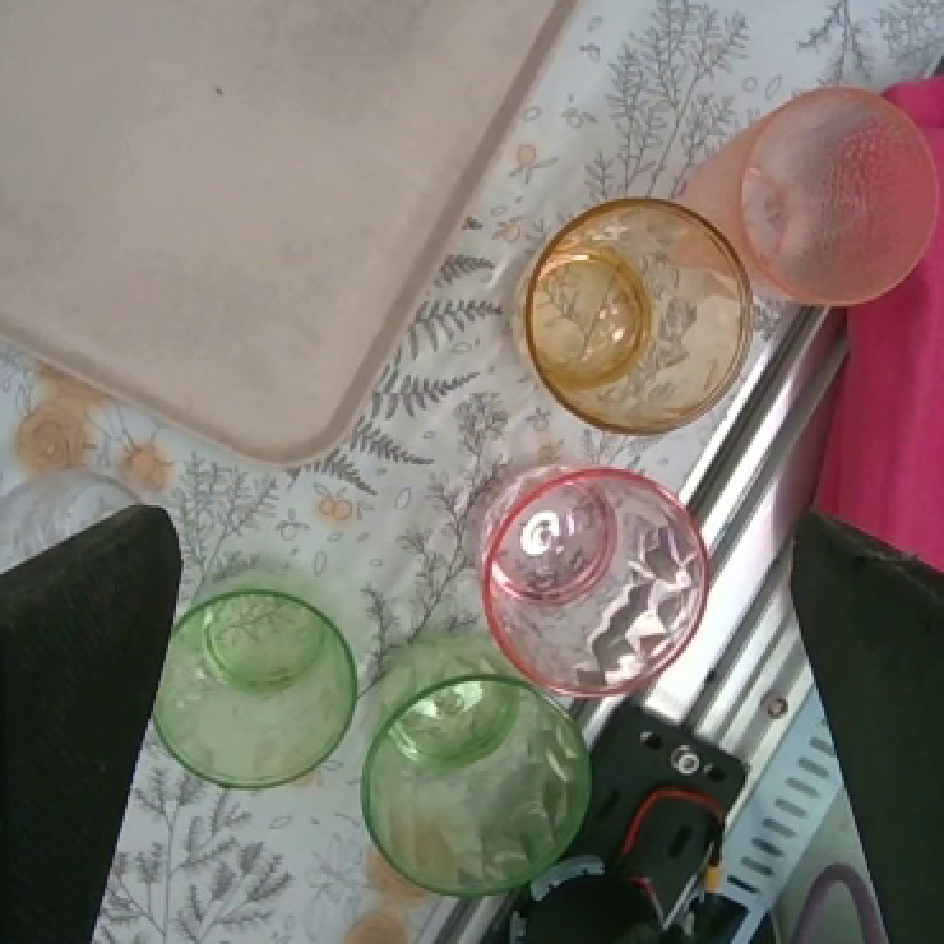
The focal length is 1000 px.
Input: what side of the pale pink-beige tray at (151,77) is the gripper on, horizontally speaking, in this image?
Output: right
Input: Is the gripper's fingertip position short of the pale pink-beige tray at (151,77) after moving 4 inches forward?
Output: yes
